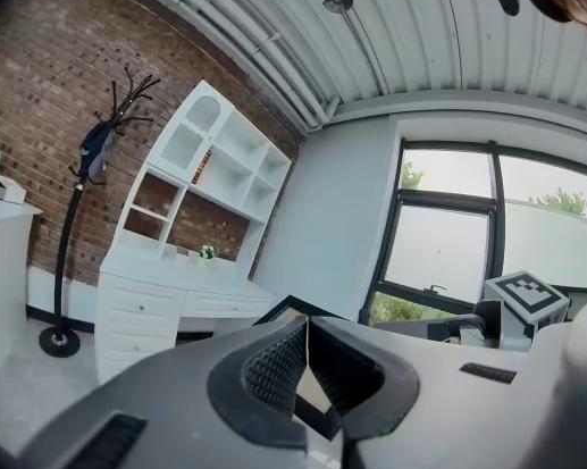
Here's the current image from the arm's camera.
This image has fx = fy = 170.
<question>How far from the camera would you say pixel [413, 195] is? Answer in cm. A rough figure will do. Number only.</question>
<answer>139</answer>
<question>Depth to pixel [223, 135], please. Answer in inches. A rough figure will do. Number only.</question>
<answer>52</answer>
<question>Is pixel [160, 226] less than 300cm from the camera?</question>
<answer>Yes.</answer>
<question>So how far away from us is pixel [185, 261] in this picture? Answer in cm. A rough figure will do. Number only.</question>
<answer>116</answer>
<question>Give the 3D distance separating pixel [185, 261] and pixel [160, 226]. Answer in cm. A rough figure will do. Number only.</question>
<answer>34</answer>
